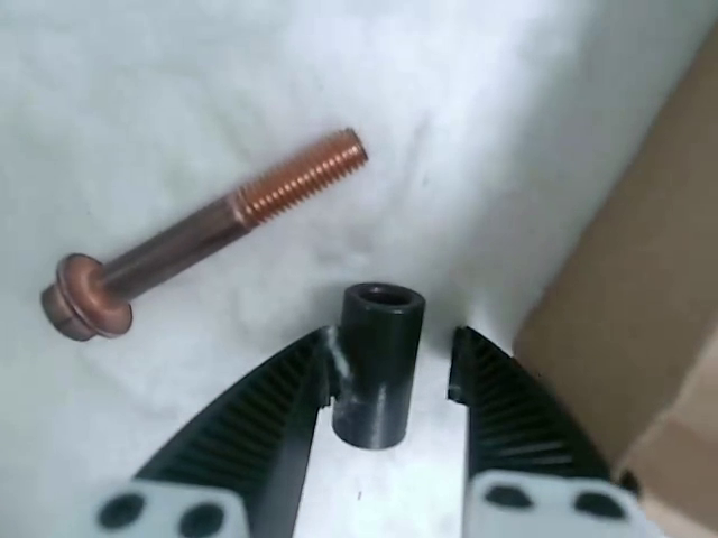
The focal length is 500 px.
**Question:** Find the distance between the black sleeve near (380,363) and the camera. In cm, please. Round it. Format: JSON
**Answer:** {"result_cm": 12}

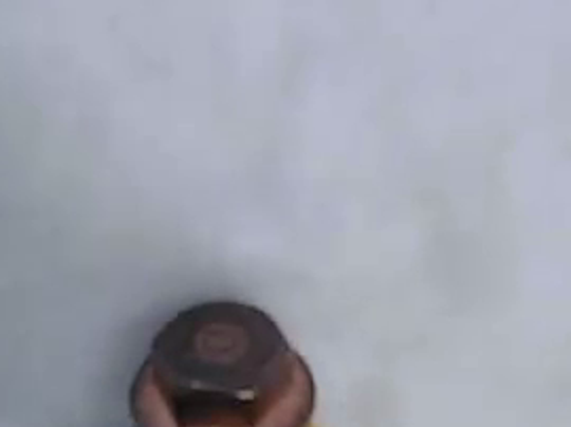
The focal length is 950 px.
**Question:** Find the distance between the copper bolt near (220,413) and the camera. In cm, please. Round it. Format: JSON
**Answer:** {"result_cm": 11}

